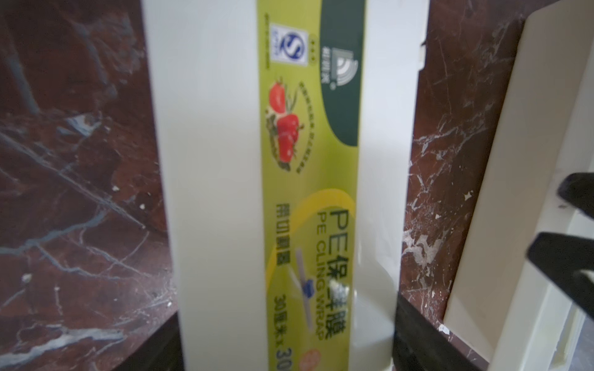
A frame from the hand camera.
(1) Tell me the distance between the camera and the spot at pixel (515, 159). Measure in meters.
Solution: 0.215 m, roughly.
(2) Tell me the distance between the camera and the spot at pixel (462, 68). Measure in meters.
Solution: 0.200 m, roughly.
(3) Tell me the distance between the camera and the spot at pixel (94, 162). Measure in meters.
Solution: 0.109 m, roughly.
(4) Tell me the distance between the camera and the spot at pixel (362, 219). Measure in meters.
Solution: 0.068 m, roughly.
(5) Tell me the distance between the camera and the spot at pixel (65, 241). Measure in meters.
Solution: 0.109 m, roughly.
